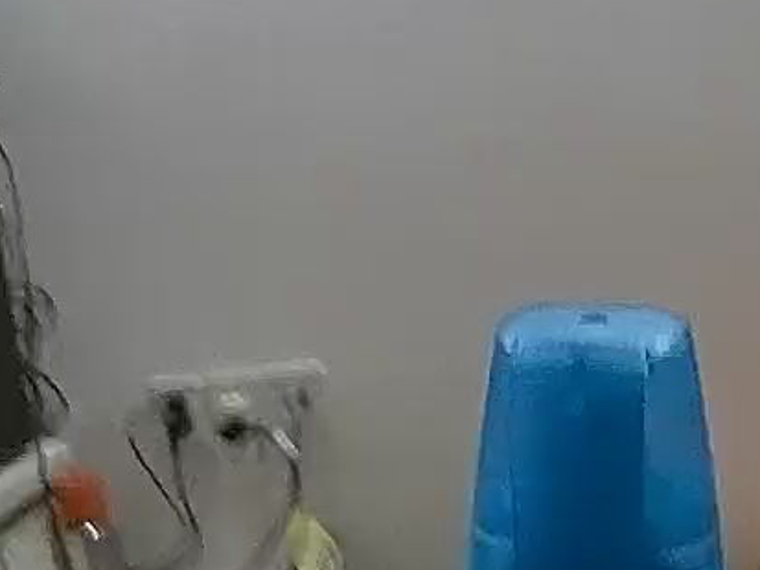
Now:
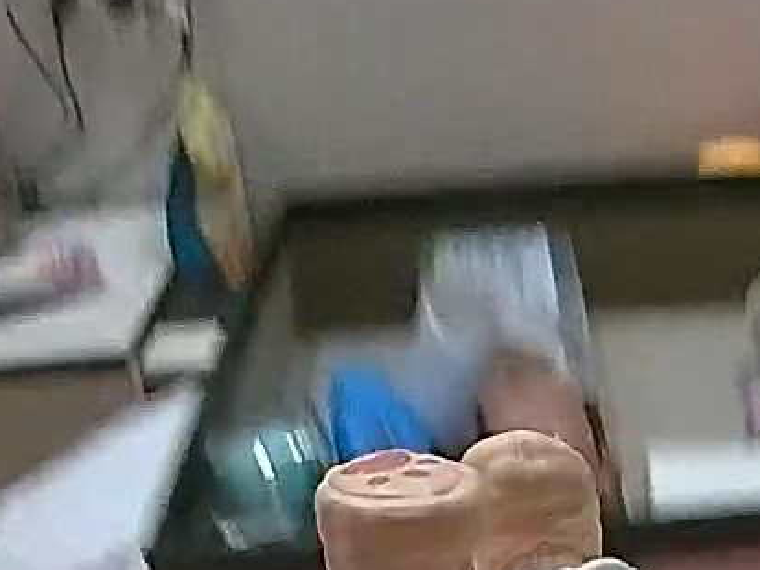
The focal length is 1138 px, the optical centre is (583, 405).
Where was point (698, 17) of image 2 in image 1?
out of view
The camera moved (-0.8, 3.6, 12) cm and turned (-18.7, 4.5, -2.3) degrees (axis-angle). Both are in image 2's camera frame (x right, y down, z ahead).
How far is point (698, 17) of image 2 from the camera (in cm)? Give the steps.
In image 1: out of view, so can't triangulate
Estimated depth ≈ 133.0 cm
